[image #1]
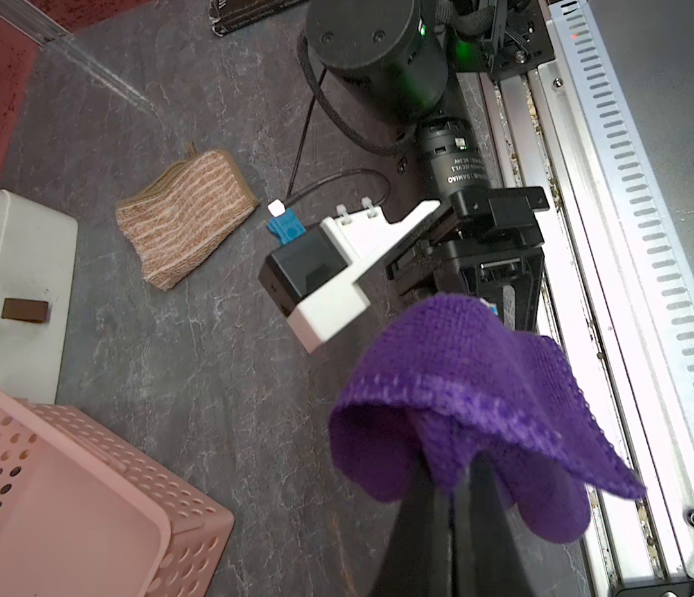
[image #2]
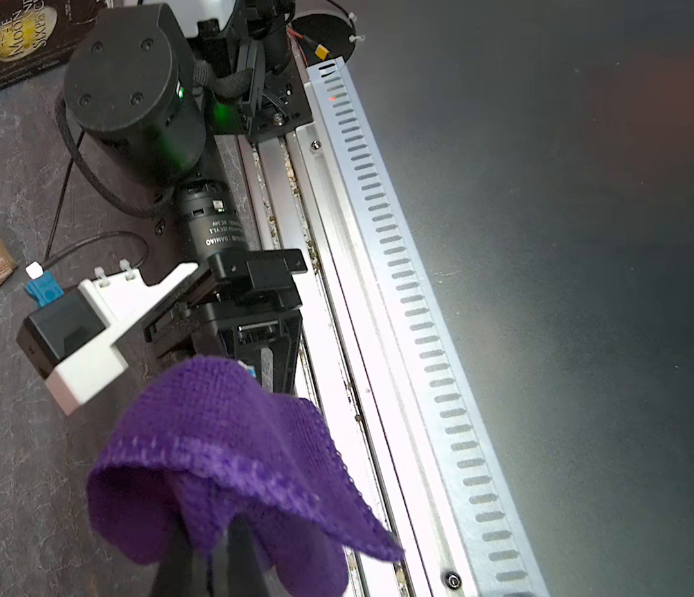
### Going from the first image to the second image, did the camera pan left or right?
Right

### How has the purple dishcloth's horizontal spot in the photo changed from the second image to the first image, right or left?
Right

